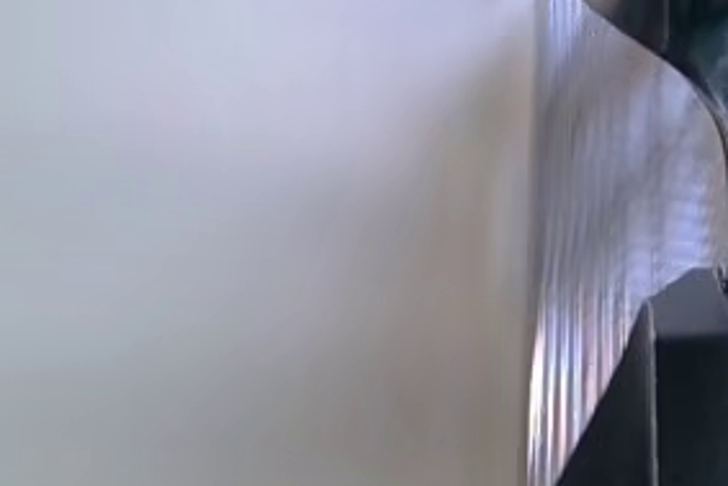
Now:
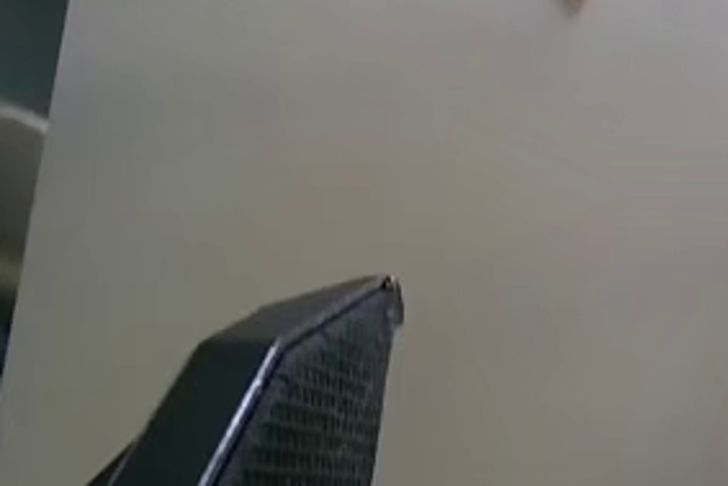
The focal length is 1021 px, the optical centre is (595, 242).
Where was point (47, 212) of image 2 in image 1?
out of view
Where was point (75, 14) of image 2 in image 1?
out of view
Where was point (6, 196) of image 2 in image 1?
out of view
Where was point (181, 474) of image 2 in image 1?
on the gripper
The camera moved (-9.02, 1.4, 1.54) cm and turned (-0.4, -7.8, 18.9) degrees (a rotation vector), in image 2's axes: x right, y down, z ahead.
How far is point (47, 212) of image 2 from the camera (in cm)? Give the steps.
In image 1: out of view, so can't triangulate
Depth ≈ 27.6 cm
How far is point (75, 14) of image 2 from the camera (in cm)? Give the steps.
In image 1: out of view, so can't triangulate
Depth ≈ 31.6 cm
